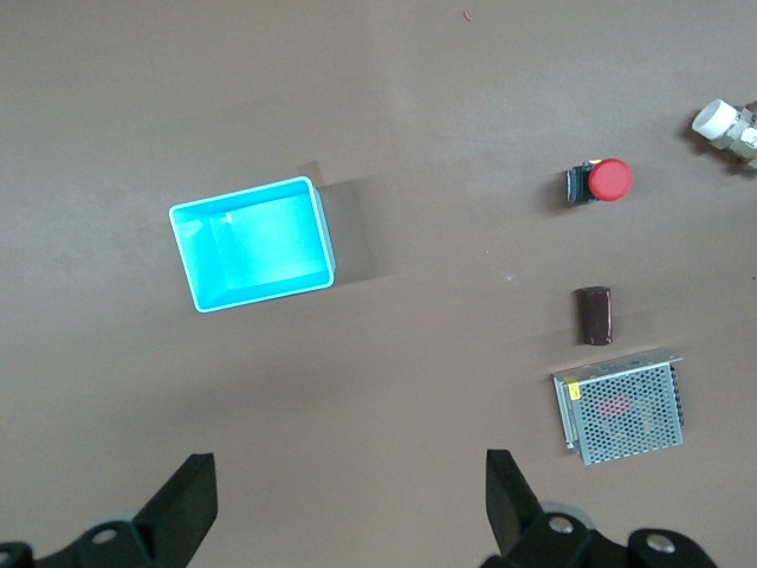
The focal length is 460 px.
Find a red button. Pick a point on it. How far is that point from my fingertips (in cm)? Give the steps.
Where the fingertips would meet: at (353, 462), depth ≈ 16.4 cm
Red button: at (610, 178), depth ≈ 41.5 cm
Ahead = object depth − fingertip depth = 41.5 − 16.4 = 25.1 cm
Right of the fingertips ≈ 21.9 cm
Down from the fingertips ≈ -16.3 cm
Distance = √(ahead² + right² + down²) = √(25.1² + 21.9² + (-16.3)²) = 37.1 cm
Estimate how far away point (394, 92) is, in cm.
48.2
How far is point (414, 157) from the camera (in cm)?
49.3
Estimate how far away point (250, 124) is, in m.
0.49
